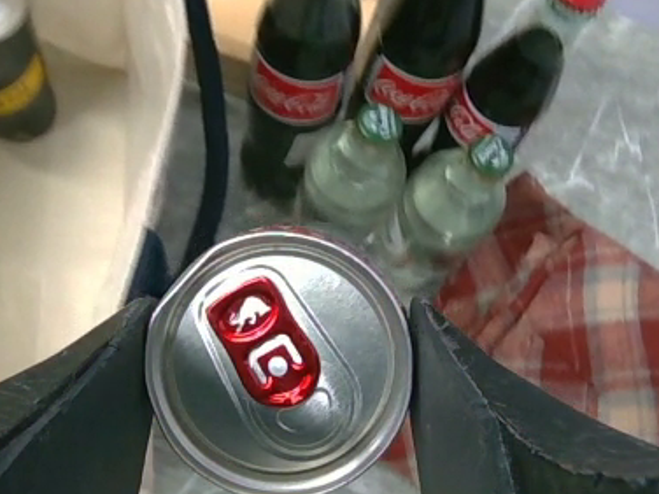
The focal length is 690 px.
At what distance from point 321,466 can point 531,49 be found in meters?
0.323

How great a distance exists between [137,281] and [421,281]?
324 mm

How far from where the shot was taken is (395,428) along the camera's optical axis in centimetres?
13.1

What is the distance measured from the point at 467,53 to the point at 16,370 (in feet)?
1.192

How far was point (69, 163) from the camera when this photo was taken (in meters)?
0.527

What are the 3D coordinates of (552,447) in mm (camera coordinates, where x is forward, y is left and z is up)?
(74, -24, -21)

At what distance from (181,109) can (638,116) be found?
1.354ft

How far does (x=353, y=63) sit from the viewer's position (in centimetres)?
40.4

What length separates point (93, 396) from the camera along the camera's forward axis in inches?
3.98

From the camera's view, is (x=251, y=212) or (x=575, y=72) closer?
(x=251, y=212)

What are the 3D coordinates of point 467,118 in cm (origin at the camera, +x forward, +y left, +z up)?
(44.3, -8.8, 8.3)

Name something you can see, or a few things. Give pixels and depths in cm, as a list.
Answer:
- red plaid cloth (609,324): 52.0 cm

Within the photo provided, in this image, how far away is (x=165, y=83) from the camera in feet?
1.021

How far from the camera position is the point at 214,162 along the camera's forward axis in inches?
16.12

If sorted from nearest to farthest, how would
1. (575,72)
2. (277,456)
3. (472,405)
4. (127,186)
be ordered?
(472,405), (277,456), (127,186), (575,72)

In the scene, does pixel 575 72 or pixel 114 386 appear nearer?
pixel 114 386

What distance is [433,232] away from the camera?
1.466 ft

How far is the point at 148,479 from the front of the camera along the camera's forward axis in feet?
1.506
